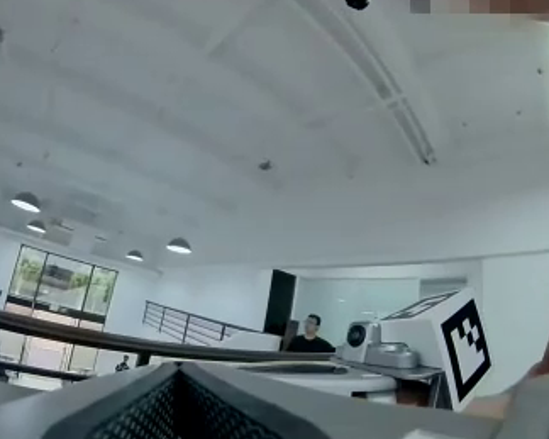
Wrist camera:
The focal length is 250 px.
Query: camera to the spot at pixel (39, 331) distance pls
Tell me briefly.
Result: In camera coordinates, the spot at pixel (39, 331) has a depth of 68.9 centimetres.
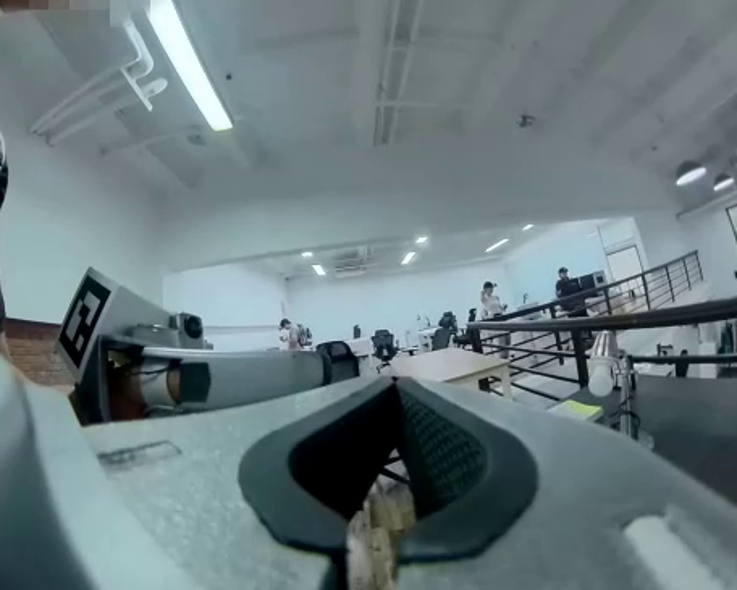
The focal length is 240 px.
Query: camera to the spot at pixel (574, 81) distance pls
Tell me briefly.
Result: In camera coordinates, the spot at pixel (574, 81) has a depth of 165.4 centimetres.
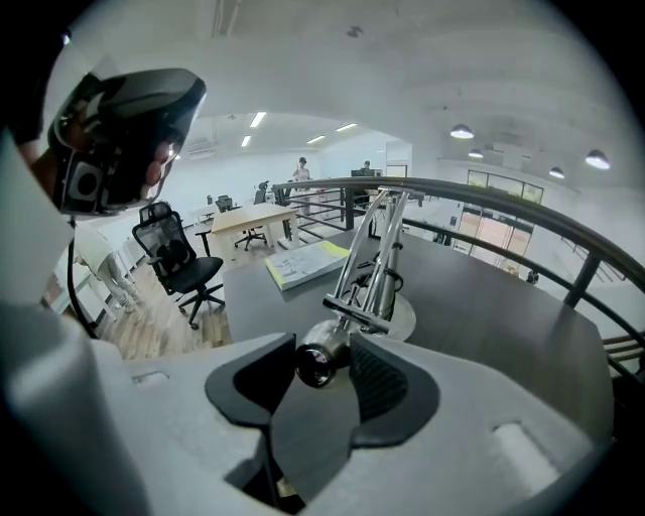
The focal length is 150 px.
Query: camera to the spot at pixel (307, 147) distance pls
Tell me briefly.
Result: In camera coordinates, the spot at pixel (307, 147) has a depth of 501.5 centimetres.
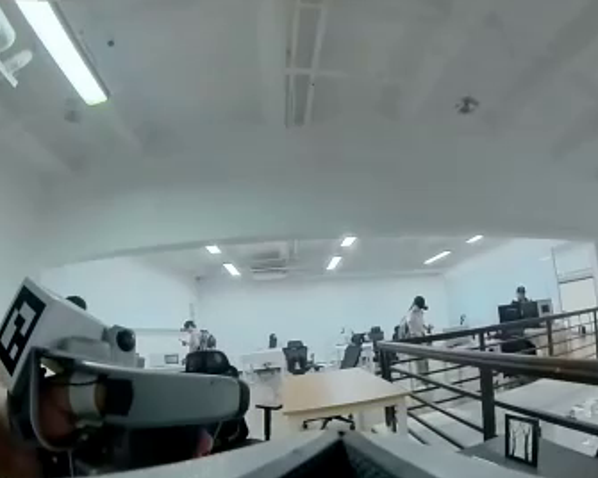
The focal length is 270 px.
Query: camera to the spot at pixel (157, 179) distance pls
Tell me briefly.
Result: In camera coordinates, the spot at pixel (157, 179) has a depth of 274.9 centimetres.
